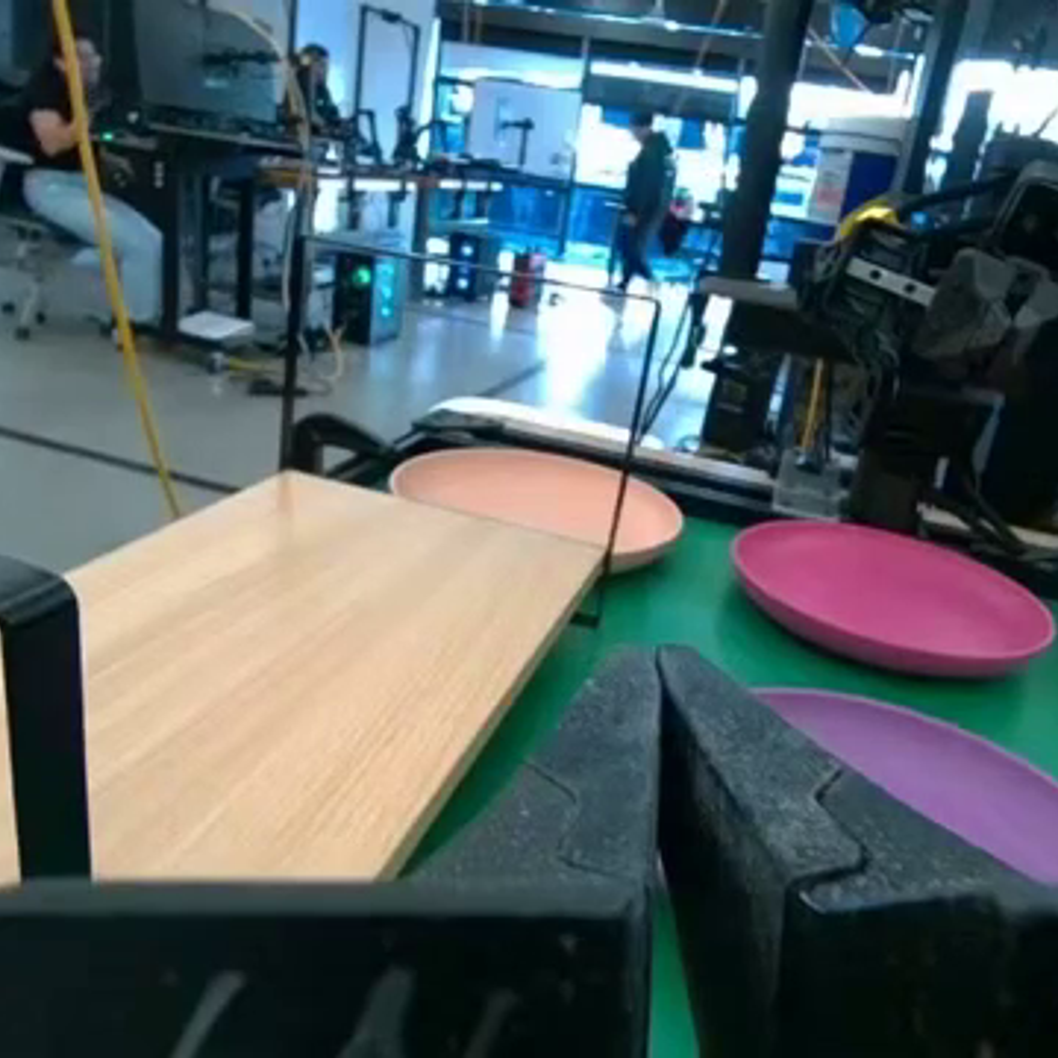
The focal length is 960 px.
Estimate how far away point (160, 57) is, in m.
3.47
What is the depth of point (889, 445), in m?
0.69
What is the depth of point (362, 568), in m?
0.45
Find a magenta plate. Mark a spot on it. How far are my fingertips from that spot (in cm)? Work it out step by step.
Where the fingertips would meet: at (654, 705), depth ≈ 11.0 cm
Magenta plate: at (883, 598), depth ≈ 61.0 cm
Forward = object depth - fingertip depth = 61.0 - 11.0 = 50.0 cm
Right of the fingertips ≈ 19.3 cm
Down from the fingertips ≈ 1.9 cm
Distance = √(forward² + right² + down²) = √(50.0² + 19.3² + 1.9²) = 53.6 cm
